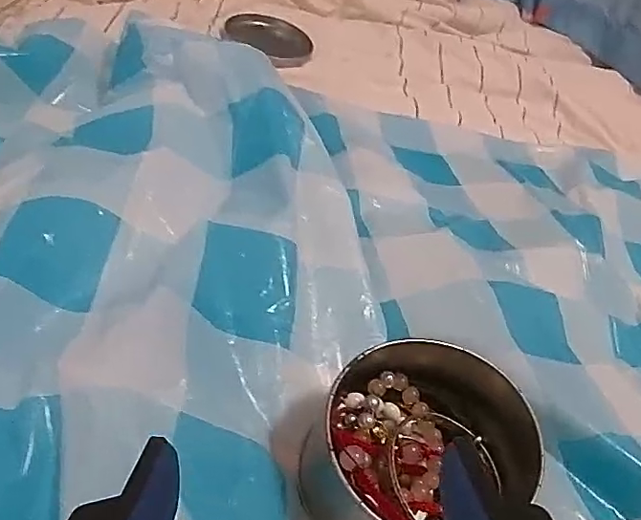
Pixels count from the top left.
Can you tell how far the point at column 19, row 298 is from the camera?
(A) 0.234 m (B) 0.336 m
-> (A)
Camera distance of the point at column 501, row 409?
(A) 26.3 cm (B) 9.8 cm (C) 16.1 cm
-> (A)
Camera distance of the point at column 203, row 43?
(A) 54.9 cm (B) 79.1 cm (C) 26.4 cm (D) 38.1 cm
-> (D)
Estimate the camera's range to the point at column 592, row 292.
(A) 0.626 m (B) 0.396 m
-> (B)
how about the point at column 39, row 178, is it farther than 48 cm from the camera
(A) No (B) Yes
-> (A)
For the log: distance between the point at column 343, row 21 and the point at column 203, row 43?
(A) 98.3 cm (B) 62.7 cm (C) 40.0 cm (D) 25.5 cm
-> (C)
